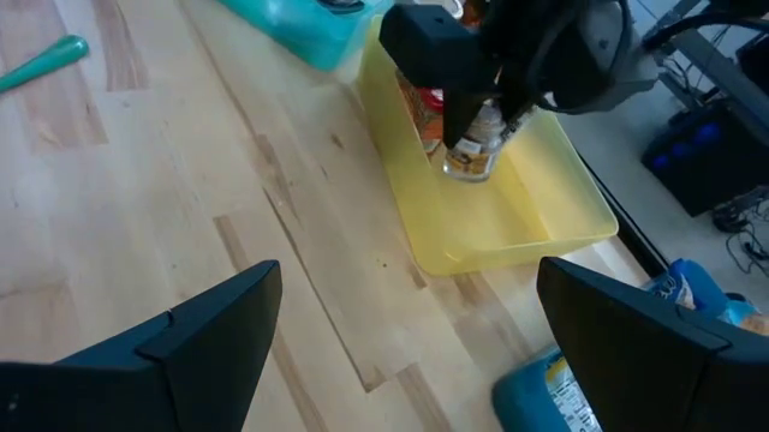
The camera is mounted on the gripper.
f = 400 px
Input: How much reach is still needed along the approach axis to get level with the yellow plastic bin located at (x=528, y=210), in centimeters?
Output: 29.7
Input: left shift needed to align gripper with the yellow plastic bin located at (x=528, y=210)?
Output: no
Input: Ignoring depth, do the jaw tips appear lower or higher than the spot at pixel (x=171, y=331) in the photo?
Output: higher
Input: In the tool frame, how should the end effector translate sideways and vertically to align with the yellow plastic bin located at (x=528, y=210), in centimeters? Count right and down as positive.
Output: [14.1, 8.8]
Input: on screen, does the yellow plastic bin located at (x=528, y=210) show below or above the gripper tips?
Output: above
